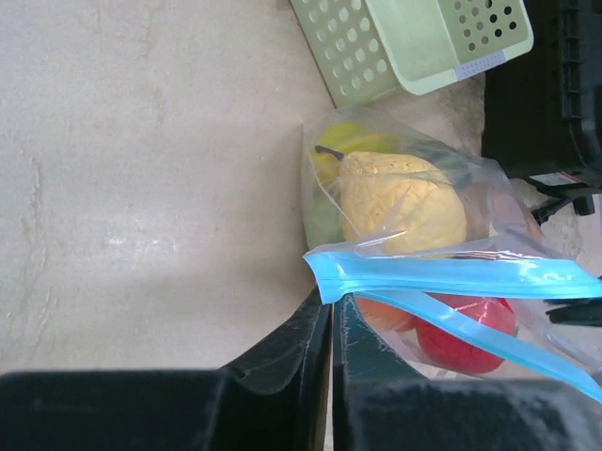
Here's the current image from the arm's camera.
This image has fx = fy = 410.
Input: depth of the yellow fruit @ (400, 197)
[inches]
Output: 9 inches
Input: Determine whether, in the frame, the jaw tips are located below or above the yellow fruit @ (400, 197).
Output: below
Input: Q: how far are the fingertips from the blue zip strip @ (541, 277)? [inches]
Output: 3 inches
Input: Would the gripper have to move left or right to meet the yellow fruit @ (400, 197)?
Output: right
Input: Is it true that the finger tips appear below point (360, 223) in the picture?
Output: yes
